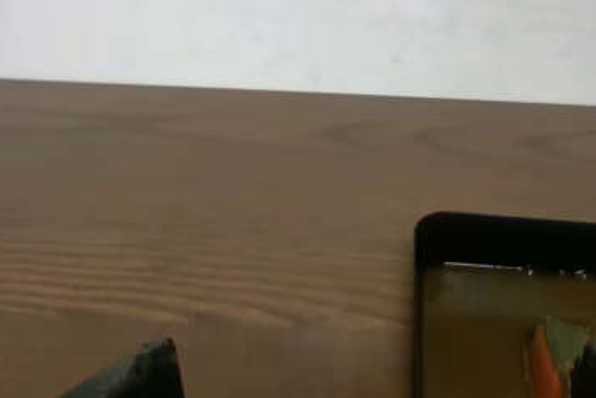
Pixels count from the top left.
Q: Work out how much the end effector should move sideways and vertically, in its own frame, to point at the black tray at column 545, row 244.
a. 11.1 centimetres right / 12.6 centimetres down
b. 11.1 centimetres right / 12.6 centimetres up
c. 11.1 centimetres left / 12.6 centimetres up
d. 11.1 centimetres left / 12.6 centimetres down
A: a.
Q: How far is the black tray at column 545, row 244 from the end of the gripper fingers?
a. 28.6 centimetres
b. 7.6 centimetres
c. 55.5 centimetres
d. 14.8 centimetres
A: a.
